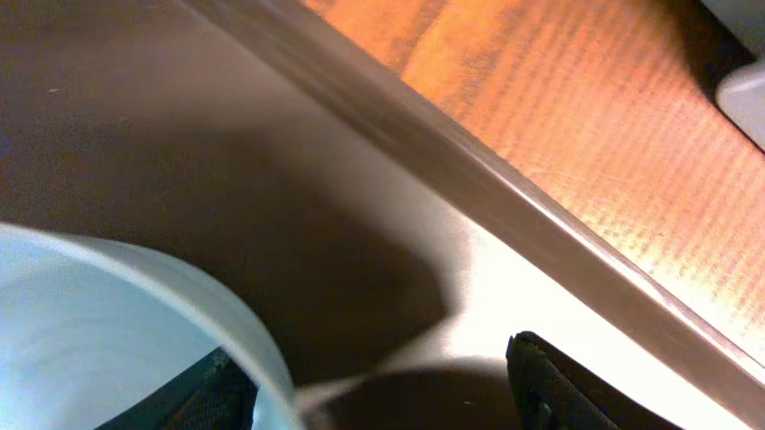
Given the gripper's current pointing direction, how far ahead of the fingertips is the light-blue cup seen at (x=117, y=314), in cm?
0.7 cm.
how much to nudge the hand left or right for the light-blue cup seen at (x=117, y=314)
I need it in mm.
Left: 68 mm.
